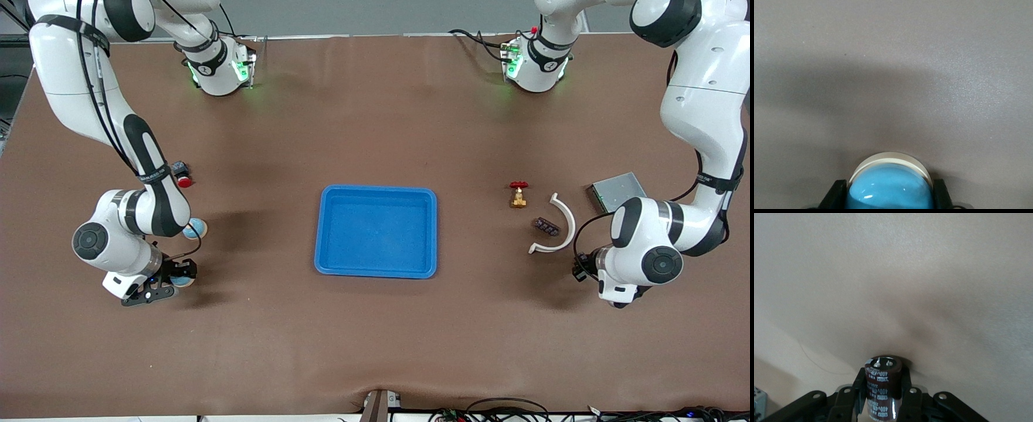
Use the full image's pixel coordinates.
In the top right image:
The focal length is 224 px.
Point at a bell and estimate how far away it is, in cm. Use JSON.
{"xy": [890, 208], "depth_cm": 12.5}
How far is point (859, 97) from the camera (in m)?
0.152
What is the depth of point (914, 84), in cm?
15.2
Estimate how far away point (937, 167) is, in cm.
15.8
